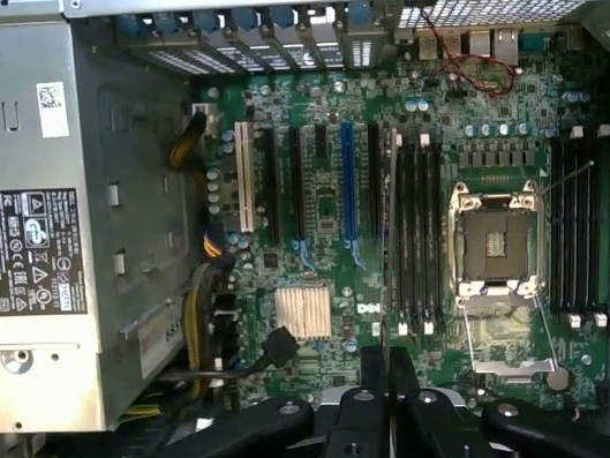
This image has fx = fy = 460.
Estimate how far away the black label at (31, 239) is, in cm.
23.6
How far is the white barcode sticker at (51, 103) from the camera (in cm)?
21.7
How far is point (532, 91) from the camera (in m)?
0.36
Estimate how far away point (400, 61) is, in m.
0.36
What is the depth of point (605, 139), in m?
0.35
